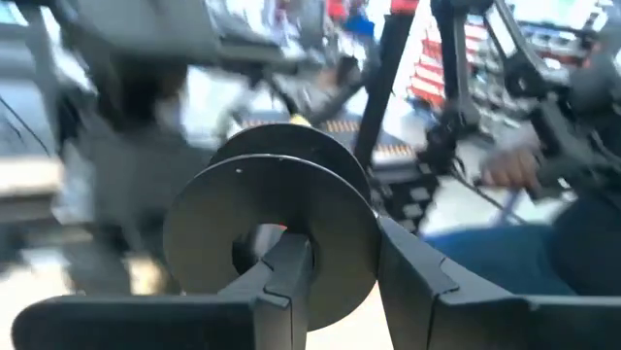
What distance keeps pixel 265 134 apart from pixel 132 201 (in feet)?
0.35

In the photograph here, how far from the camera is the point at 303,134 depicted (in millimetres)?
114

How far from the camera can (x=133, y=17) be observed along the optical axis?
0.14m

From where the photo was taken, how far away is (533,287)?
0.69 m

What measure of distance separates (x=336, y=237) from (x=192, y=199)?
44mm

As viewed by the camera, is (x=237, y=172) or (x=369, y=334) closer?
(x=237, y=172)

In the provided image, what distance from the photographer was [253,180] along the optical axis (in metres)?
0.09

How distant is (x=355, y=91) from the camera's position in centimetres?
51.7

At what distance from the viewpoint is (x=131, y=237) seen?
6.84 inches

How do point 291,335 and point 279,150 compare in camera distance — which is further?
point 279,150

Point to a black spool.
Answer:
[274, 233]

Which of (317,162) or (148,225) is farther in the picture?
(148,225)

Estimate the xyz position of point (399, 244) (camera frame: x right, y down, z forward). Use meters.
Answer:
(0.022, 0.017, 0.081)

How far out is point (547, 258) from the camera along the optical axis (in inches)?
28.66

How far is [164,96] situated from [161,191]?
0.06 m

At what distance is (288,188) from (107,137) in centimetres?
14.5

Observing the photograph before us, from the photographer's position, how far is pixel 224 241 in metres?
0.10

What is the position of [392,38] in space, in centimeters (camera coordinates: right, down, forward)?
(11.8, -20.7, 46.5)
